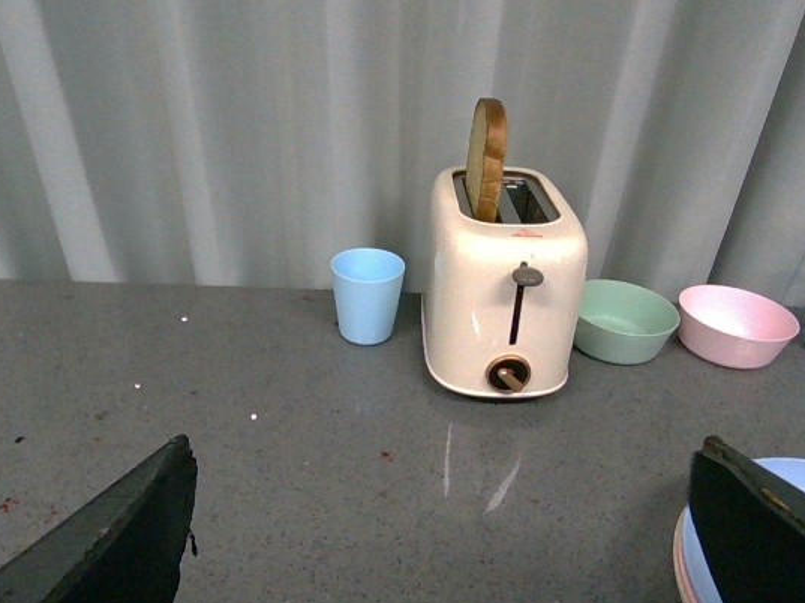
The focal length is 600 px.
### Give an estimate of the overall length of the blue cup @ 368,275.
10.3 centimeters

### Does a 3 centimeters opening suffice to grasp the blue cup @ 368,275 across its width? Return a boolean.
false

